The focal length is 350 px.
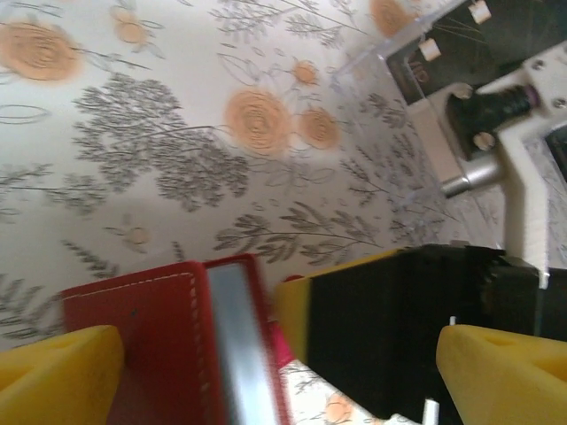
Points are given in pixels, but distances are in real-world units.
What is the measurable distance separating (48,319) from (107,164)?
0.07m

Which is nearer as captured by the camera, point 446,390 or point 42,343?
point 42,343

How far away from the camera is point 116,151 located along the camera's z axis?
15.5 cm

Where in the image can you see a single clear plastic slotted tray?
[381, 53]

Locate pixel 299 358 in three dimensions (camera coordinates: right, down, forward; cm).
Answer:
(0.5, 5.7, 13.6)

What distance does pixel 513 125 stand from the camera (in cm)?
11.5

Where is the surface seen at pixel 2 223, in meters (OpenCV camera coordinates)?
(-0.108, 0.004, 0.129)

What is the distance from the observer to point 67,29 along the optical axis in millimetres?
156

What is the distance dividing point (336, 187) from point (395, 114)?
0.294 ft

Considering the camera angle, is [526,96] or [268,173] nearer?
[526,96]

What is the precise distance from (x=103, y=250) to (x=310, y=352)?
0.313 feet

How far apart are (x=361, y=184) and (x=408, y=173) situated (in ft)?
0.16

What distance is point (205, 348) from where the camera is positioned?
0.09m

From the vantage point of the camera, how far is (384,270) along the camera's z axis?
12.0cm

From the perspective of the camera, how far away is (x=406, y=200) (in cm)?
24.4

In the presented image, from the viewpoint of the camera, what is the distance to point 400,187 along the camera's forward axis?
0.24 metres

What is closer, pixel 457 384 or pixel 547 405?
pixel 547 405

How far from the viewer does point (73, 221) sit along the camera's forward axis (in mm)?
141
